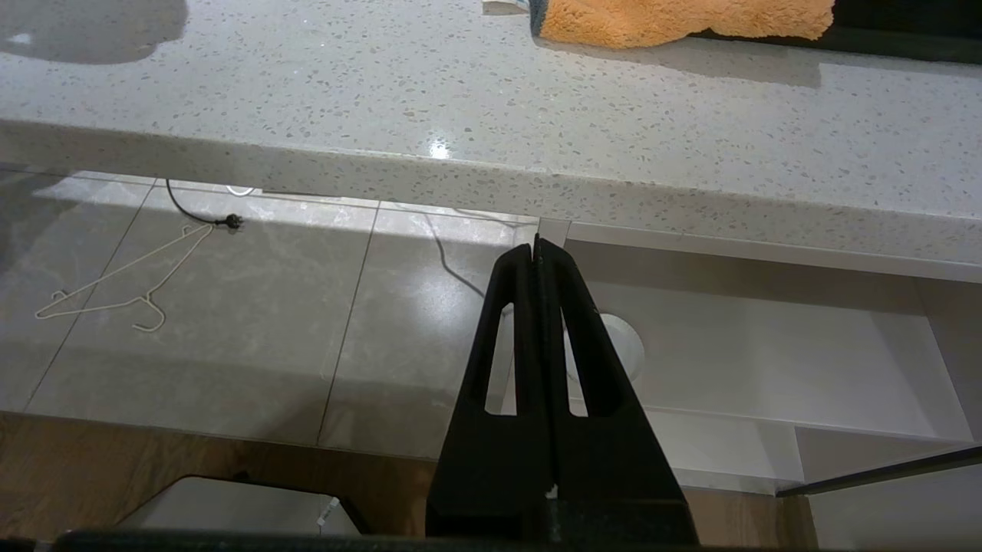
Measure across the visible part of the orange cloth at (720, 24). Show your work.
Physical span: about 17.3 cm
Opposite edges: (532, 24), (830, 24)
Span in pixels = 830 - 532 = 298 px
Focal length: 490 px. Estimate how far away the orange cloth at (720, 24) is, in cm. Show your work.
Depth = focal length * physical span / span in pixels = 490 * 17.3 / 298 = 28.4 cm
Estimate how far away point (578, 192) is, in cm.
26.3
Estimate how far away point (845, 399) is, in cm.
57.3
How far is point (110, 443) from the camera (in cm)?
101.1
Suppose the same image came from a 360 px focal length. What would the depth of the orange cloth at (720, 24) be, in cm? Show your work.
Depth = focal length * physical span / span in pixels = 360 * 17.3 / 298 = 20.9 cm
